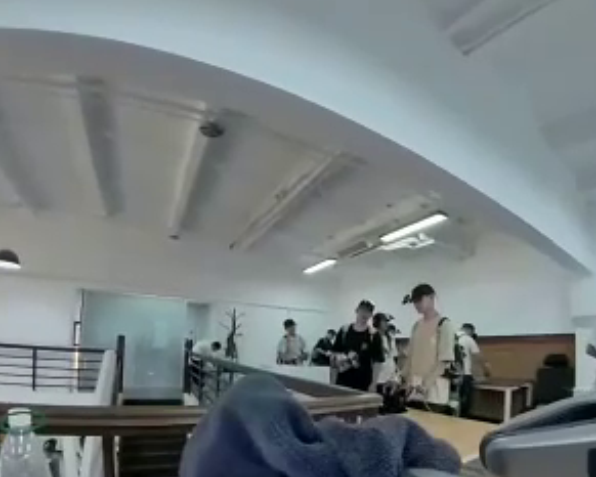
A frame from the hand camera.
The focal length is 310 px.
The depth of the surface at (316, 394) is 1.35 meters.
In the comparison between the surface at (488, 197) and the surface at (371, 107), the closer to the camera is the surface at (371, 107).
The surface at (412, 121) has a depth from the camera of 1.56 meters.
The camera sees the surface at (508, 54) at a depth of 2.13 meters.
